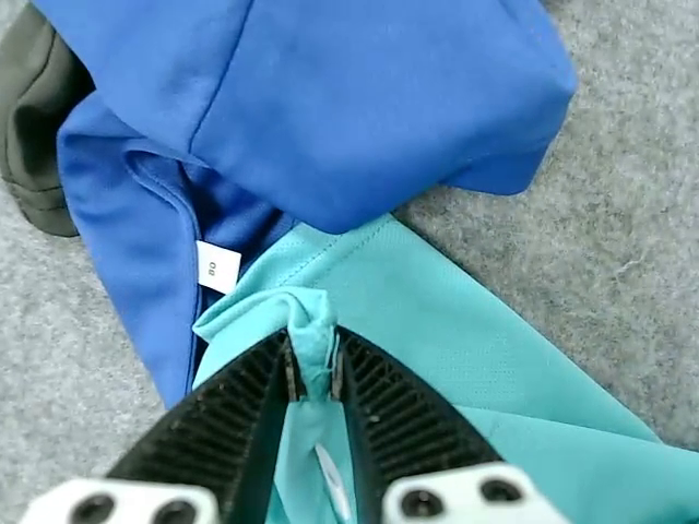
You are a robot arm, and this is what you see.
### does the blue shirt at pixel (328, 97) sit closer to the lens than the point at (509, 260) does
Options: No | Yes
Yes

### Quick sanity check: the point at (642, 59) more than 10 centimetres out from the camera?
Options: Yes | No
Yes

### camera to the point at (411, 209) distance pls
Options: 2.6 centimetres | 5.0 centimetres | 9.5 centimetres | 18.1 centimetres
18.1 centimetres

